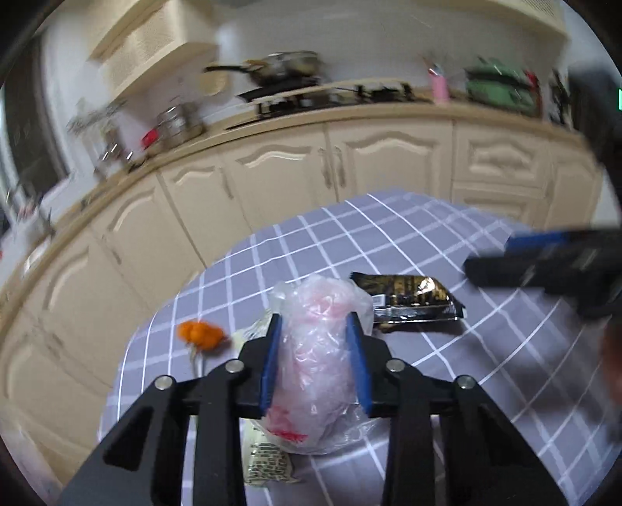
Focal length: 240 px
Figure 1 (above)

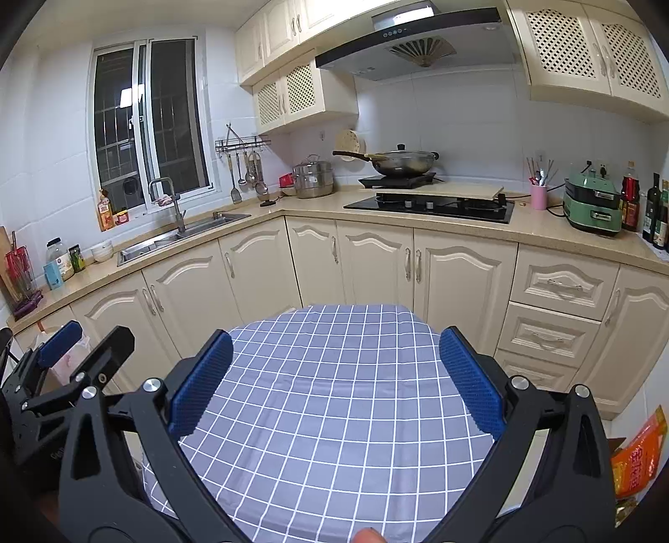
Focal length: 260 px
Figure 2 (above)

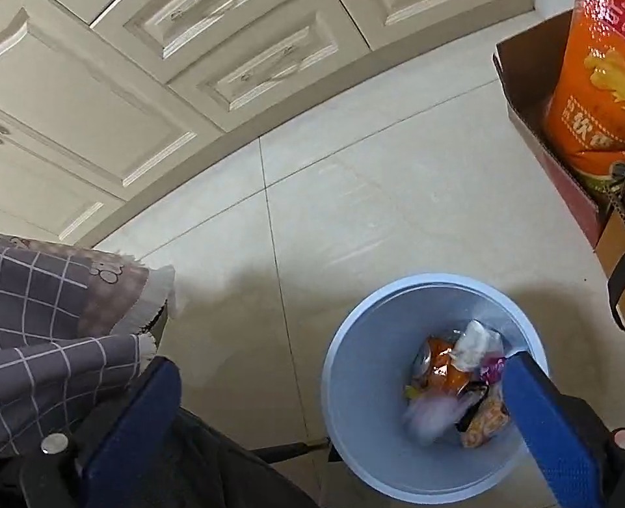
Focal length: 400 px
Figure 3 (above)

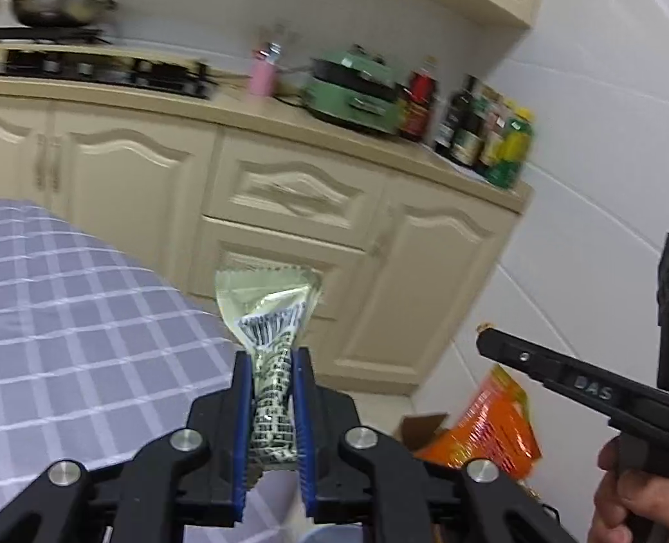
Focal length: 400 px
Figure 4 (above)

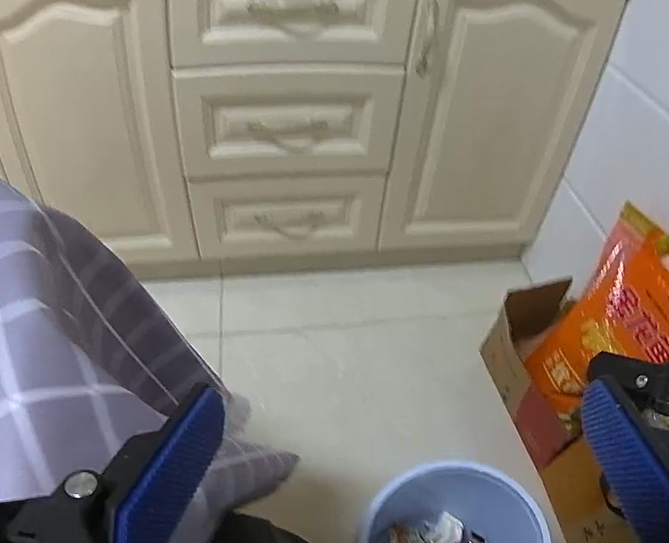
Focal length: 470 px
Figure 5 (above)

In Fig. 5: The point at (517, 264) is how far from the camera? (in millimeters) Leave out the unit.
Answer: 1197
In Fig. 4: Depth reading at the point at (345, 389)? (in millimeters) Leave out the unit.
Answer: 1294
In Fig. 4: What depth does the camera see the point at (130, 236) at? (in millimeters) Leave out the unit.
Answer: 867
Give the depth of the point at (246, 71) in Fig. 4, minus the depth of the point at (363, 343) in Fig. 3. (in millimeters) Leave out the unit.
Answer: 729
